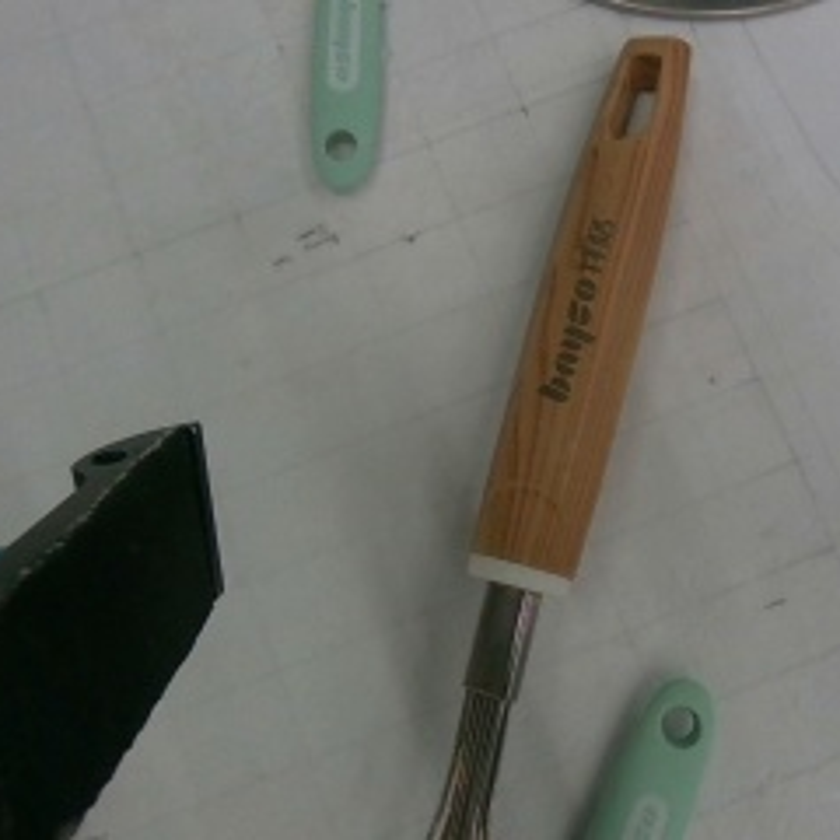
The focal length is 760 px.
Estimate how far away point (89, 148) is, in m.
0.175
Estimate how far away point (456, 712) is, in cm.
15.6
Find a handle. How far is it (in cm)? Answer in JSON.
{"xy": [582, 334], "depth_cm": 14.6}
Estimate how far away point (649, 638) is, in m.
0.158
